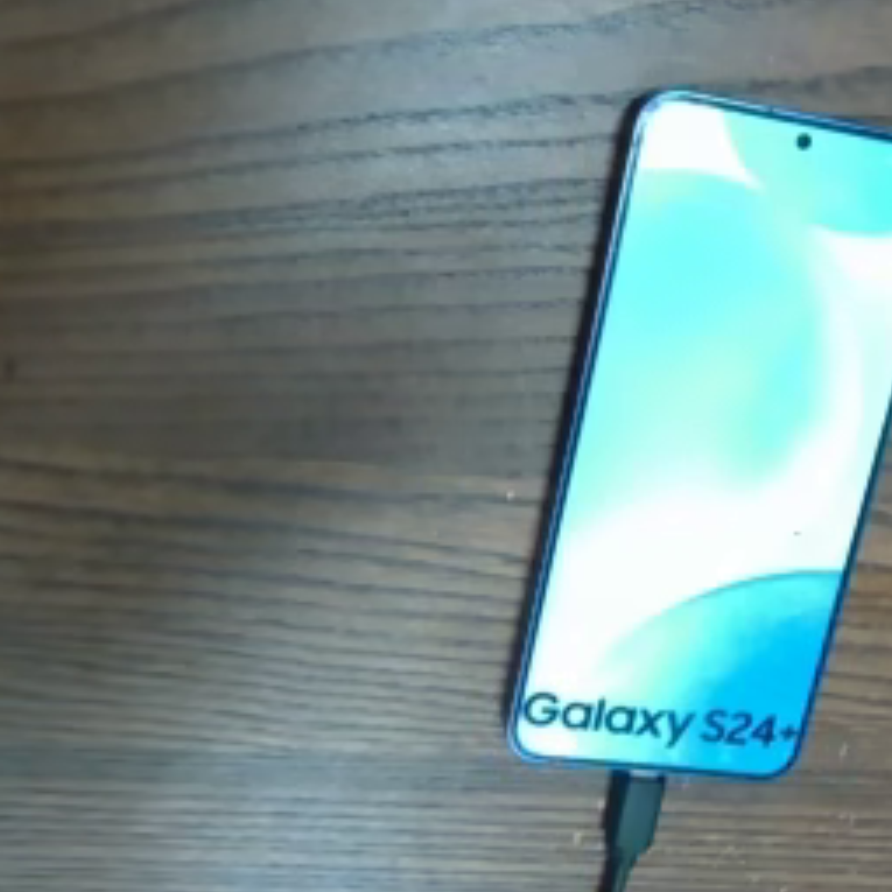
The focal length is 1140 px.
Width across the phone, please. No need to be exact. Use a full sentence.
The real width of the phone is roughly 7 cm.
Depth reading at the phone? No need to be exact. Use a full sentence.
The distance between the camera and the phone comes out to 25 cm.
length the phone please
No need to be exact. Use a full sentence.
In the real world, the longest dimension of the phone is about 16 cm.
